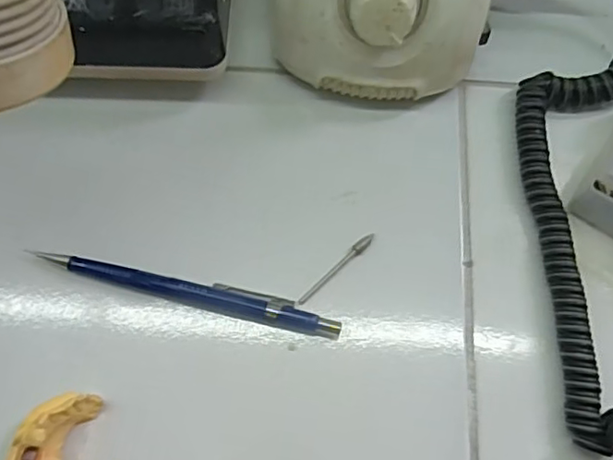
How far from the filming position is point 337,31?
254mm

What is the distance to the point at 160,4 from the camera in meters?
0.237

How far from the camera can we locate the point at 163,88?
11.10 inches

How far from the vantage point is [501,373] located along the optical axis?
244 mm

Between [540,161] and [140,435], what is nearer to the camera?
[140,435]

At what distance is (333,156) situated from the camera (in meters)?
0.277

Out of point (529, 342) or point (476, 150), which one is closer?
point (529, 342)

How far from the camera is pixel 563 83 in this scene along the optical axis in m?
0.279

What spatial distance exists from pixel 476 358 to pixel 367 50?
0.471 feet

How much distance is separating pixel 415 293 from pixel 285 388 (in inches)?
2.82

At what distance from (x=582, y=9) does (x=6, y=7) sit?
0.932ft

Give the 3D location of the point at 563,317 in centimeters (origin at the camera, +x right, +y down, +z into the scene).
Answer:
(10.9, 3.7, 24.5)

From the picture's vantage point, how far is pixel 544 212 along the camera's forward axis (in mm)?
263

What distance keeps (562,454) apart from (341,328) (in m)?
0.102

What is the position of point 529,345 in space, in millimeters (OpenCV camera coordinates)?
(96, 50, 247)

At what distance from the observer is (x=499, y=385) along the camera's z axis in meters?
0.242

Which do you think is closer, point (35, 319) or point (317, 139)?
point (35, 319)

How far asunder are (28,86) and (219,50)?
0.113 m

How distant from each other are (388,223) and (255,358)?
0.087m

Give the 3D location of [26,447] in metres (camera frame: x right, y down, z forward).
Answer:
(-0.105, 0.081, 0.214)

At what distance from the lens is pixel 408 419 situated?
0.241 metres
